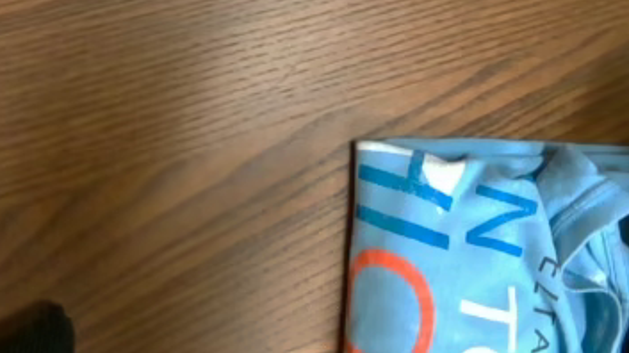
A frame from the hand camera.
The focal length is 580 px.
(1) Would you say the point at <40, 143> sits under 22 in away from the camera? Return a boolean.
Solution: true
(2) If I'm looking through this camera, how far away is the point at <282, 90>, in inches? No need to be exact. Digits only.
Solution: 12
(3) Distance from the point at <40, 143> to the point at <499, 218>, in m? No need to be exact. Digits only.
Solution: 0.23
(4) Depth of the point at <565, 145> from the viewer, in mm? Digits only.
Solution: 326
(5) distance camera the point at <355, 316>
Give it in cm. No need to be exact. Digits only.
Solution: 31
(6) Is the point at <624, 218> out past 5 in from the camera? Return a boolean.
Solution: true
